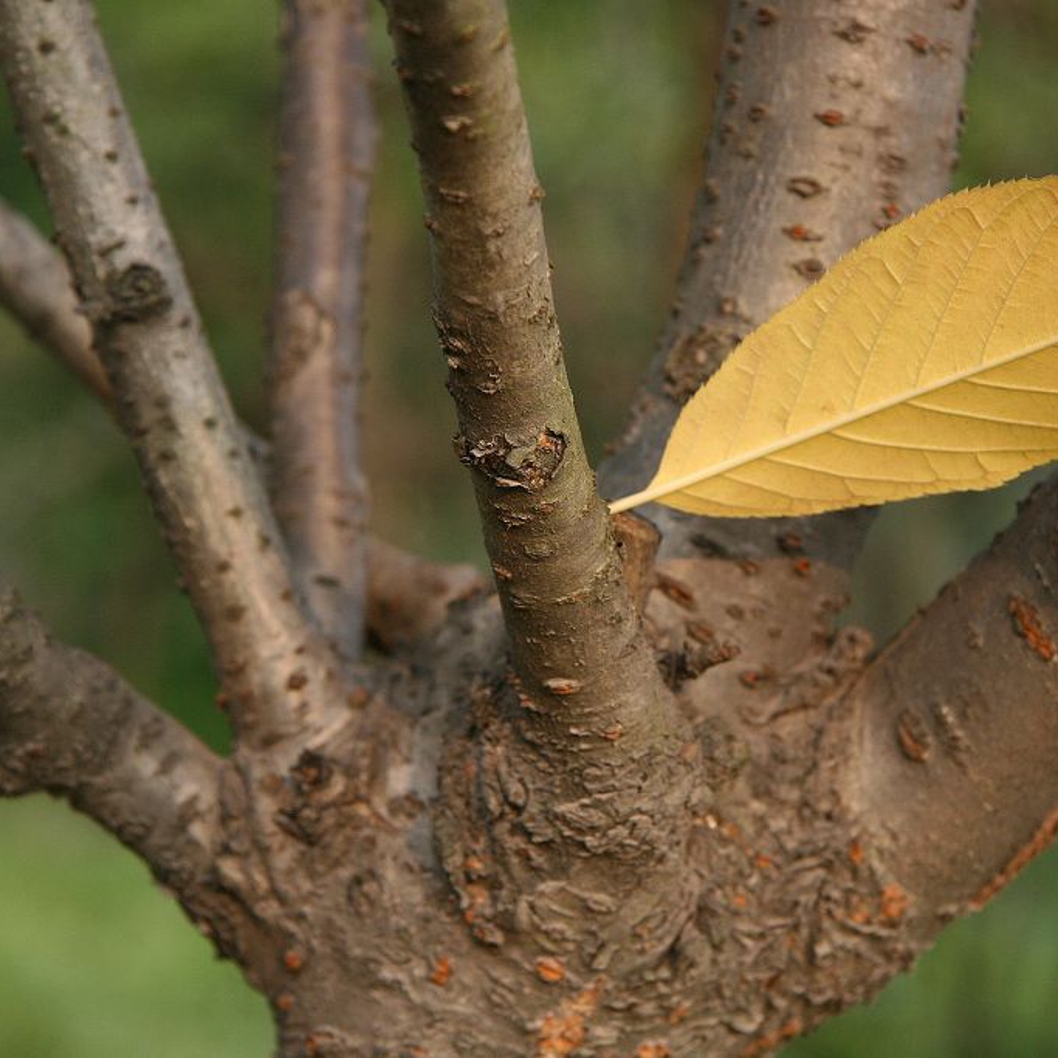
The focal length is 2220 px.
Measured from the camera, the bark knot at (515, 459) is 34.2 centimetres away.
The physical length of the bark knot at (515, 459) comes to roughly 1.6 centimetres.
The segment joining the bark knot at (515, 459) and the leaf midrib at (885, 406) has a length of 9.2 centimetres.
